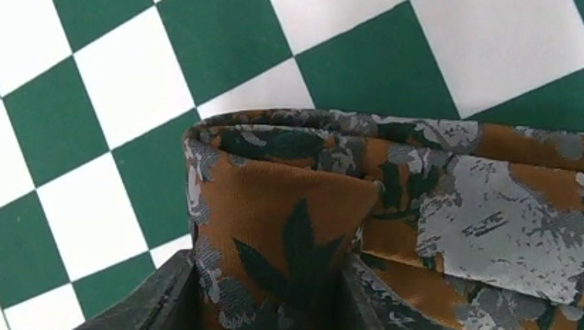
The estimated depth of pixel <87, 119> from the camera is 213 millimetres.
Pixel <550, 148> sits 157 millimetres from the camera.
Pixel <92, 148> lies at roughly 213 millimetres from the camera.
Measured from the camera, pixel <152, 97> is 204 millimetres away.
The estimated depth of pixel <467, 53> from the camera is 169 millimetres.
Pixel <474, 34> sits 169 millimetres from the camera.
